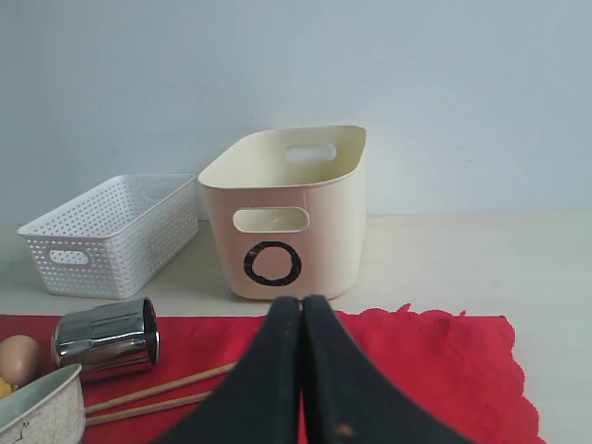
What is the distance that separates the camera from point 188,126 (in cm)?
70.9

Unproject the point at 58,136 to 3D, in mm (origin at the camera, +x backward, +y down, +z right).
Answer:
(-763, -140, -386)

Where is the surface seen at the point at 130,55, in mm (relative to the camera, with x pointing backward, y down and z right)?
(-680, -244, -242)

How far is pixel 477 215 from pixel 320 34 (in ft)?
1.09

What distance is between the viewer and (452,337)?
1.372 ft

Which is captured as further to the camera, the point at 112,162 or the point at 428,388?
the point at 112,162

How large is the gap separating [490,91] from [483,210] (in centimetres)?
16.7

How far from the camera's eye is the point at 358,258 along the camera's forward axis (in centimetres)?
53.5

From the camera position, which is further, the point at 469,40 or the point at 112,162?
the point at 112,162

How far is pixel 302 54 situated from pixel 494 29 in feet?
0.79

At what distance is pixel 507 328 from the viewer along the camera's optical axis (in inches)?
16.64

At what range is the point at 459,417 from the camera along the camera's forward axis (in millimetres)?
358

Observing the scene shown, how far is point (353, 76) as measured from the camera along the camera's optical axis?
2.060ft

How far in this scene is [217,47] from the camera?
25.54 inches

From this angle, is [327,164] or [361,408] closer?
[361,408]

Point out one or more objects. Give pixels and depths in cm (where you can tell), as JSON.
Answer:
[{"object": "cloth", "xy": [429, 371], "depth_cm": 39.9}, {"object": "cream bin", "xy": [286, 210]}]

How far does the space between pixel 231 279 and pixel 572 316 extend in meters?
0.34

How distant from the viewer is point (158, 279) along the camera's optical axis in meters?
0.59
